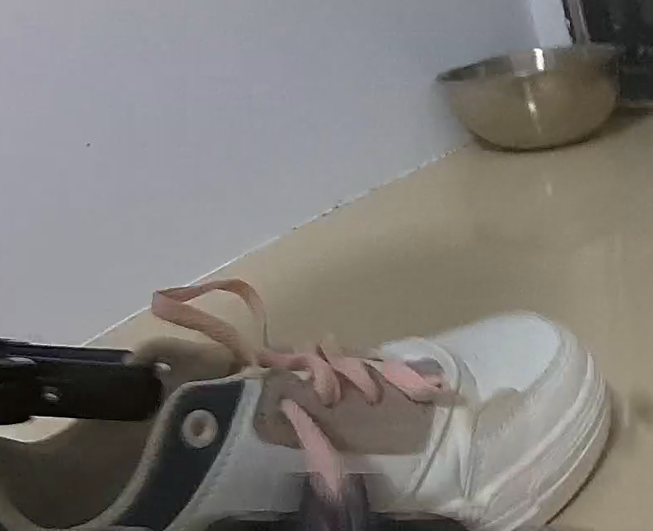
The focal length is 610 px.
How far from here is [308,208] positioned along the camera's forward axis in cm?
66.3

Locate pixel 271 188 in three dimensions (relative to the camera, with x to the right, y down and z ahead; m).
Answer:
(-0.057, -0.081, 0.632)

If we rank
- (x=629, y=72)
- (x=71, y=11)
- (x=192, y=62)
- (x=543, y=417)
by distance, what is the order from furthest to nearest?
(x=629, y=72) > (x=192, y=62) > (x=71, y=11) > (x=543, y=417)

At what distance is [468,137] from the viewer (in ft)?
2.623

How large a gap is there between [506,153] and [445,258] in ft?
0.971

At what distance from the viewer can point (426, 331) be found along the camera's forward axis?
1.192ft

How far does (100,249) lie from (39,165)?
96 mm

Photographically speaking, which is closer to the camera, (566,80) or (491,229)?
(491,229)

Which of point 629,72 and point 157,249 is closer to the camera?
point 157,249

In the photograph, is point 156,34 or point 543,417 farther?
point 156,34

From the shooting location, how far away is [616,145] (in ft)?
2.012

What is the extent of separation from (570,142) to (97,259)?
52.3cm

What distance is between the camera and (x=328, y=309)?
0.435 metres

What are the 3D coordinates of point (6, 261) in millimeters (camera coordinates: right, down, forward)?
(-273, -10, 476)

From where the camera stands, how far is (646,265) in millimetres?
355

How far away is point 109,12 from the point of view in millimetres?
505

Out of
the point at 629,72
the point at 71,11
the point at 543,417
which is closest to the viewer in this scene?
the point at 543,417

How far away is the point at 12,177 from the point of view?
0.473 metres

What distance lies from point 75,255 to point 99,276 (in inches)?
1.18

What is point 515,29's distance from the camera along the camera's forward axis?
2.788 feet

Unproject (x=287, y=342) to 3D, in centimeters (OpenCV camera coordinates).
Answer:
(-2.6, 5.1, 40.7)

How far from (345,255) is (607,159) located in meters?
0.291

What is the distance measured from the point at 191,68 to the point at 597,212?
388 millimetres
